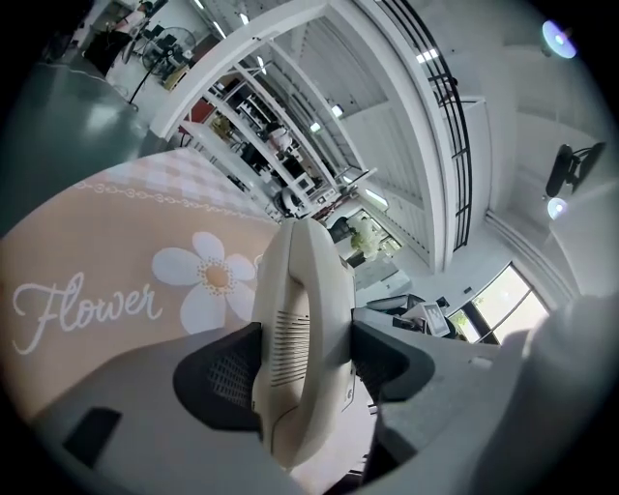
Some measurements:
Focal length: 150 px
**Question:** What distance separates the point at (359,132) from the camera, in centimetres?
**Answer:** It's 267.8 cm away.

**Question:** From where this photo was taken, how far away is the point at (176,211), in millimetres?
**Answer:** Maybe 193 mm.

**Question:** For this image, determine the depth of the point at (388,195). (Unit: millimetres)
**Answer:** It's about 3479 mm away.

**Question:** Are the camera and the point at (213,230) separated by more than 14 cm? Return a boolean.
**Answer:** True

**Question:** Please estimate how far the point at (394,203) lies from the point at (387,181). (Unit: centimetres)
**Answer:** Estimated: 64.0 cm.

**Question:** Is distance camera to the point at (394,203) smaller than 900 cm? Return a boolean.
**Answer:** True

